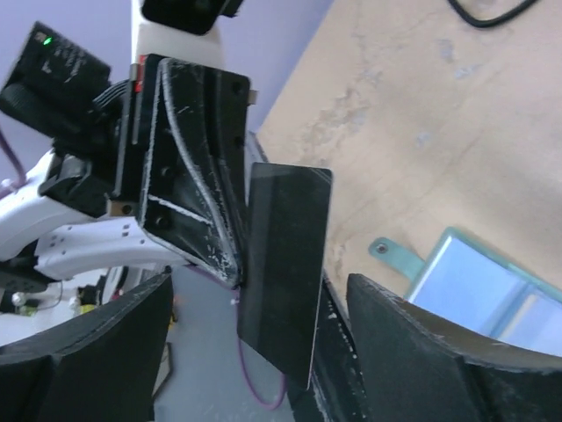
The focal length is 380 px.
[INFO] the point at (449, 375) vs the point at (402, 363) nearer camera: point at (449, 375)
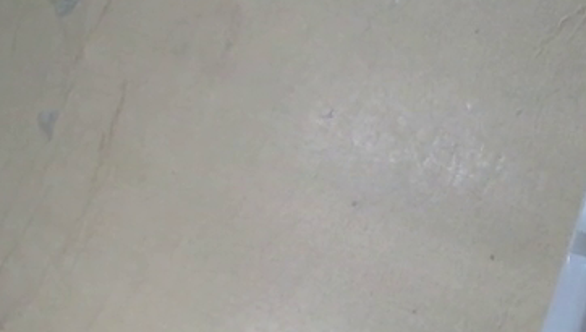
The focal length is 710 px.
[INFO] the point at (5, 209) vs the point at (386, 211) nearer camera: point at (386, 211)
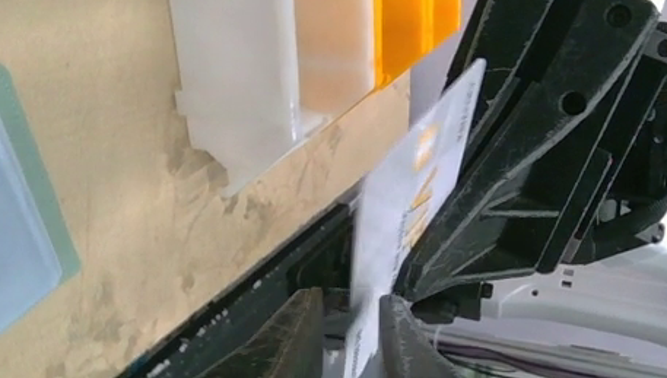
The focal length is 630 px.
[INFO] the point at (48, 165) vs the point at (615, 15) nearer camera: point at (615, 15)
